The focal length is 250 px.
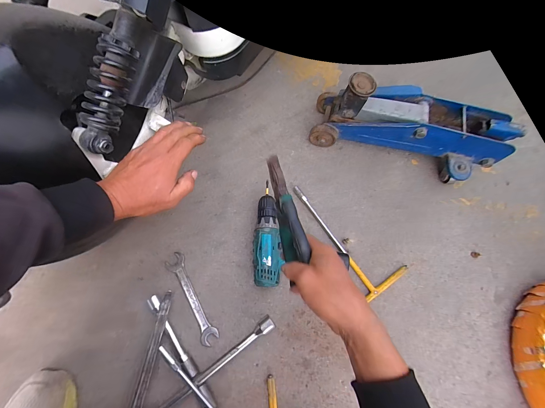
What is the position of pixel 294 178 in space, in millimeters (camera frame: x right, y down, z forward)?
(52, -61, 594)

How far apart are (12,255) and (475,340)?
71.3 cm

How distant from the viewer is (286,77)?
0.675 meters

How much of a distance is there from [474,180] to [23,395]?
3.151 feet

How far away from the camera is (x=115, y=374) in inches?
18.60

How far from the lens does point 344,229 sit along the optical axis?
55.7cm

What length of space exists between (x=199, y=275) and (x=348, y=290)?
35.7 centimetres

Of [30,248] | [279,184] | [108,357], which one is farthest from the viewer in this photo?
[108,357]

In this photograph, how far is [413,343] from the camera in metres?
0.497

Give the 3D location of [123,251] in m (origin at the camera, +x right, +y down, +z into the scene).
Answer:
(-0.318, 0.101, 0.539)

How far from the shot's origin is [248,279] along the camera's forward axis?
525 millimetres

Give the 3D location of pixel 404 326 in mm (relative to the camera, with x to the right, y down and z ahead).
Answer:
(264, 246, 507)

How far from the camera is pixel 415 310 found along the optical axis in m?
0.508

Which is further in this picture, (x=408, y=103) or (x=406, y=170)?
(x=406, y=170)

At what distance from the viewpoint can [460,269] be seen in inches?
20.66

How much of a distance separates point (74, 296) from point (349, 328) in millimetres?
550

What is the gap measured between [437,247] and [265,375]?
0.436 meters

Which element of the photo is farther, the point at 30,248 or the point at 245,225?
the point at 245,225

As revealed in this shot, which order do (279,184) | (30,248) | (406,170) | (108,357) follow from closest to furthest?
(30,248), (279,184), (108,357), (406,170)

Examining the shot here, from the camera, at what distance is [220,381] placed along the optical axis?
1.535 ft

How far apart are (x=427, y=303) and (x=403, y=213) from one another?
0.191 m

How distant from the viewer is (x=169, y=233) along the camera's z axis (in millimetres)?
553
